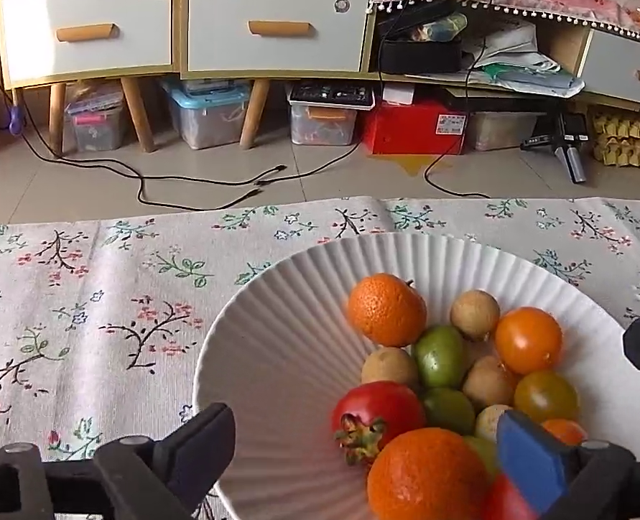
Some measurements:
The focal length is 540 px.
Which is farther away in this picture, the rough-skinned orange mandarin located at (x=386, y=308) or the surface at (x=595, y=179)?
(A) the surface at (x=595, y=179)
(B) the rough-skinned orange mandarin located at (x=386, y=308)
Answer:
A
Order the floral tablecloth located at (x=9, y=333) and the surface at (x=489, y=401) by distance to the camera: which is closest?
(A) the surface at (x=489, y=401)
(B) the floral tablecloth located at (x=9, y=333)
Answer:
A
How far into the scene is the white ribbed paper plate located at (x=268, y=347), counting from the camera?
(A) 9.1 in
(B) 4.6 in
Answer:
A
